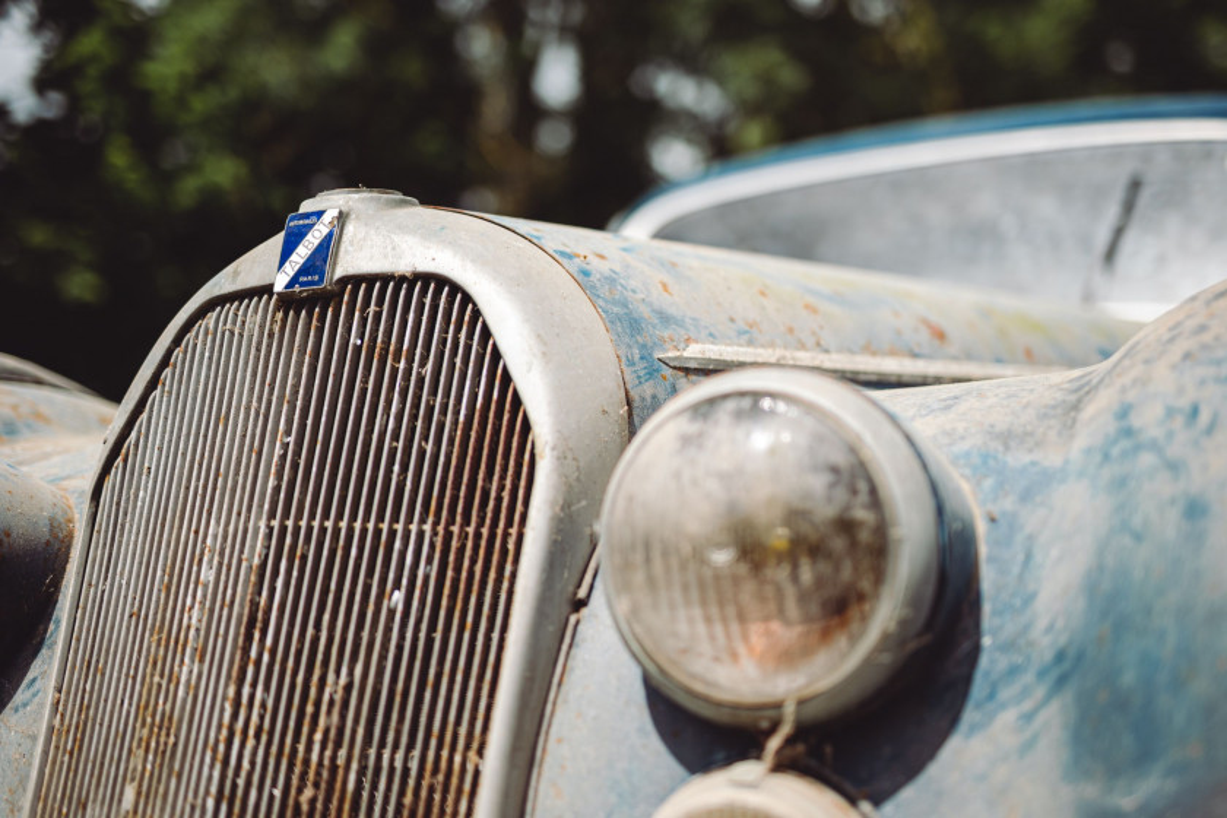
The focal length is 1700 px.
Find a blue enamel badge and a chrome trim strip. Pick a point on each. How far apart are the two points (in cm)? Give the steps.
Blue enamel badge: pixel (307, 250), depth ≈ 138.6 cm
Chrome trim strip: pixel (849, 364), depth ≈ 151.4 cm
Gap in the image plane ≈ 46.9 cm
Depth gap = 151.4 - 138.6 = 12.8 cm
Straight-line distance = √(gap in the image plane² + depth gap²) = √(46.9² + 12.8²) = 48.6 cm
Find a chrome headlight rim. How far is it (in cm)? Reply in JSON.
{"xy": [900, 530], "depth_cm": 104.2}
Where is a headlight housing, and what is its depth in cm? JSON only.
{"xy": [770, 545], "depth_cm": 105.6}
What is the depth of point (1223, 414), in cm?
105.2
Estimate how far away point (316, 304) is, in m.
1.372
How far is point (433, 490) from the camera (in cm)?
127.2
